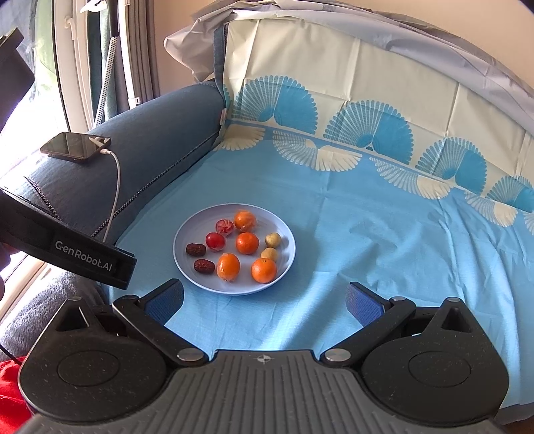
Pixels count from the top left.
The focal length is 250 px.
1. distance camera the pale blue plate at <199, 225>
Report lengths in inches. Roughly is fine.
approx. 17 inches
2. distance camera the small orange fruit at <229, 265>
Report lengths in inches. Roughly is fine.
approx. 14 inches
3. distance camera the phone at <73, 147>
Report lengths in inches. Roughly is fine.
approx. 14 inches
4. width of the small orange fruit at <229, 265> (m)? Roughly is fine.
approx. 0.03 metres
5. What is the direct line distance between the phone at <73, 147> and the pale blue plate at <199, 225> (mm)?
approx. 295 millimetres
